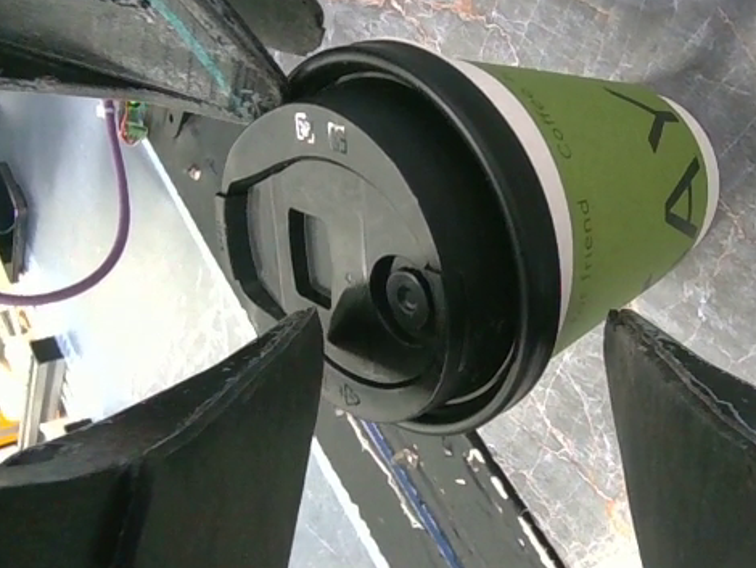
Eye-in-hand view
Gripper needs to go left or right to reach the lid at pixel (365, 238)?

Left

